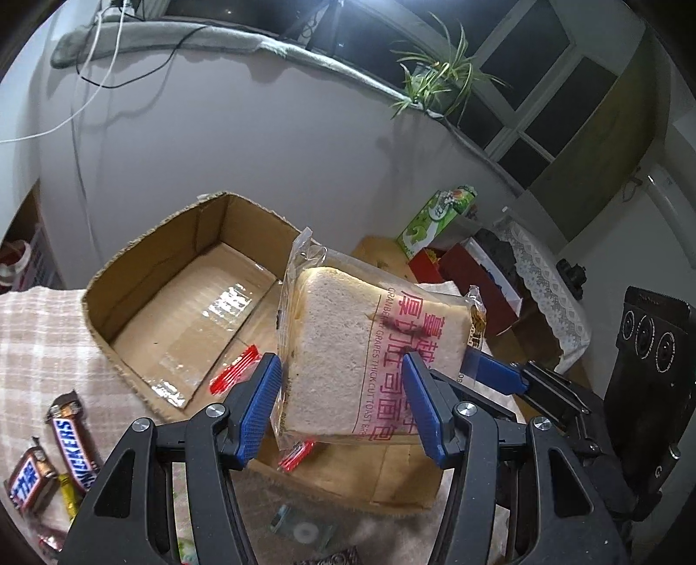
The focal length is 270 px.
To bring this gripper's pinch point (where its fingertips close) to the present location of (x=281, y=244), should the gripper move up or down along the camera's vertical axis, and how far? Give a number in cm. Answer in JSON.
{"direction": "up", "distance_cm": 7.5}

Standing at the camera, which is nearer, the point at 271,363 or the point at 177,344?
the point at 271,363

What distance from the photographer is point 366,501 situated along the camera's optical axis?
16.0 centimetres

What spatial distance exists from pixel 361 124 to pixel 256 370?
1.884ft

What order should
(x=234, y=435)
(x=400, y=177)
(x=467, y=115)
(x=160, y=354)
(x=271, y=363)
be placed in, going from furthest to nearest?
1. (x=467, y=115)
2. (x=400, y=177)
3. (x=160, y=354)
4. (x=271, y=363)
5. (x=234, y=435)

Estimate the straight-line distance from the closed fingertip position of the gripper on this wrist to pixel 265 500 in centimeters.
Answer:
12.3

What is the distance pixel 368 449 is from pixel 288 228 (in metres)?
0.20

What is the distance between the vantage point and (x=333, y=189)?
0.65m

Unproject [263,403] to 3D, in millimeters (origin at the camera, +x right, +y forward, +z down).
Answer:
(-29, 88, 42)

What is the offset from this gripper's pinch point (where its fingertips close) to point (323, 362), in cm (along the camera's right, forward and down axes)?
(-0.8, -1.6, -0.2)

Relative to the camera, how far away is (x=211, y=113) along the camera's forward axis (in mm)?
373

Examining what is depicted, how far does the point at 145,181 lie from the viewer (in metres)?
0.42

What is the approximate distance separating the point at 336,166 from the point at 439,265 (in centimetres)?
42.8

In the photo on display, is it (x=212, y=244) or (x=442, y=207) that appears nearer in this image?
(x=212, y=244)

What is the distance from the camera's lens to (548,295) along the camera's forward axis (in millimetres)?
879

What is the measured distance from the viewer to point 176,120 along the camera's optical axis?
350 mm

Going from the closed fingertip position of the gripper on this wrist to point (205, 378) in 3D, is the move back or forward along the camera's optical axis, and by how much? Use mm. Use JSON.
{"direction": "forward", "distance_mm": 36}

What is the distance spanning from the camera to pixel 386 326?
4.87 inches

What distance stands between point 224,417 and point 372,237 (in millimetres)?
841

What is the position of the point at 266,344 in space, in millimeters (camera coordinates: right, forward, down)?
(-62, 209, 45)

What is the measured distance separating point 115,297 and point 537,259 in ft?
4.21

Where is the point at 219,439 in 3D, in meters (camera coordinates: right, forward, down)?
(-0.036, 0.064, 0.044)

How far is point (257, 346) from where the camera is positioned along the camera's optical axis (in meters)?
0.20

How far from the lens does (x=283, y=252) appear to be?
235mm

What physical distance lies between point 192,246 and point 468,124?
1.87 meters

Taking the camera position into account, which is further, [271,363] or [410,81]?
[410,81]

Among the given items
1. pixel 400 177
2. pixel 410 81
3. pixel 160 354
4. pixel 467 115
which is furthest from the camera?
pixel 467 115
